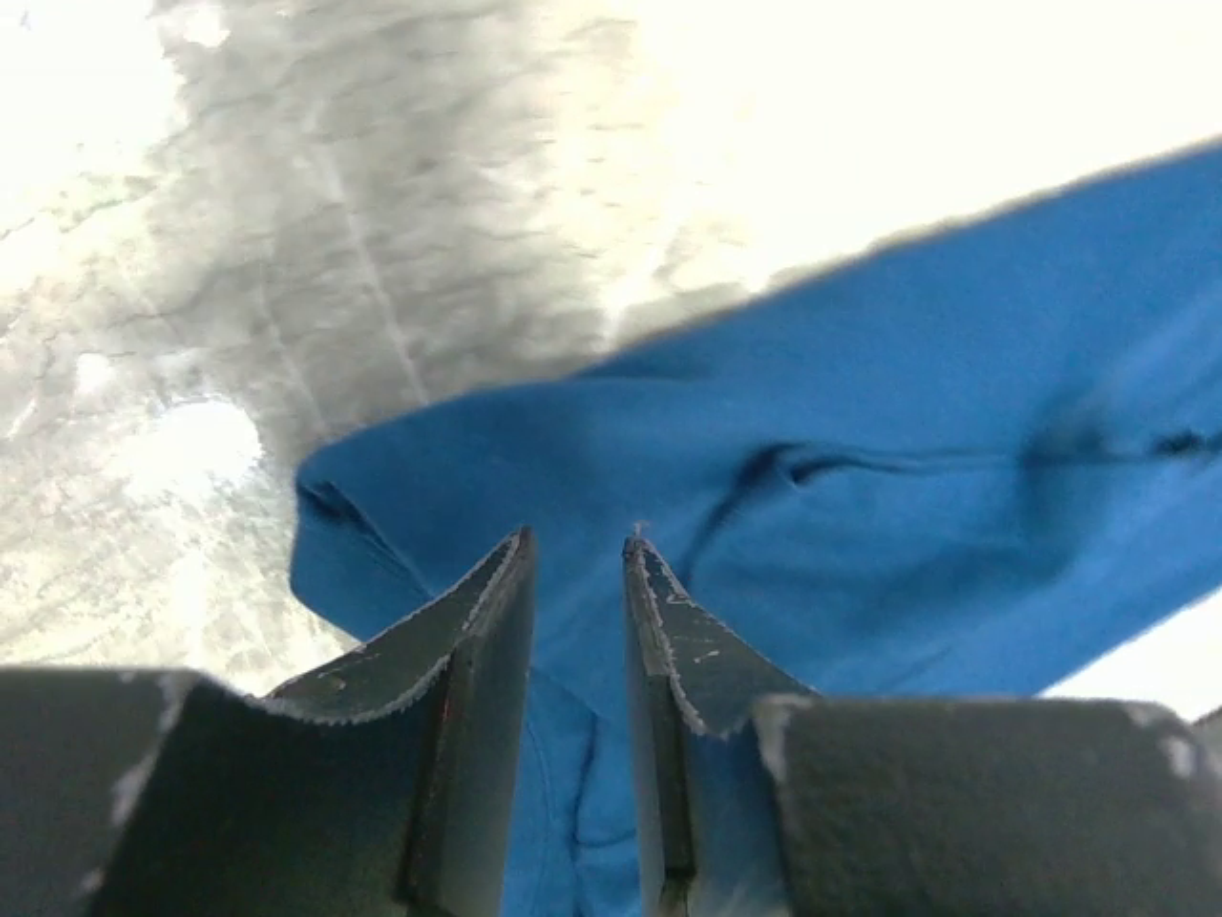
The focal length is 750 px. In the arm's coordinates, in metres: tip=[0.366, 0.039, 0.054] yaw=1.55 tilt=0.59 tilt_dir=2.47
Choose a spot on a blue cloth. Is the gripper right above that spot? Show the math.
Blue cloth: pixel (930, 469)
Where the gripper would land: (540, 497)
Error right in the picture ≈ 0.115 m
Error up in the picture ≈ -0.011 m, ignoring height (the point only appears above the landing spot because of the viewpoint)
Picture right, in the arm's axes = (cos(yaw), sin(yaw)) = (cos(1.55), sin(1.55)) = (0.021, 1.000)
Picture up, in the arm's axes = (-sin(yaw), cos(yaw)) = (-1.000, 0.021)
Move = error right × picture right + error up × picture up = 0.115 × (0.021, 1.000) + (-0.011) × (-1.000, 0.021) = (0.013, 0.115) m
Target = tip + move = (0.366, 0.039) + (0.013, 0.115) = (0.379, 0.154) m
Distance to move = √(0.013² + 0.115²) = 0.116 m
Lined up (within 0.02 m)? 0.116 ≥ 0.02, so no
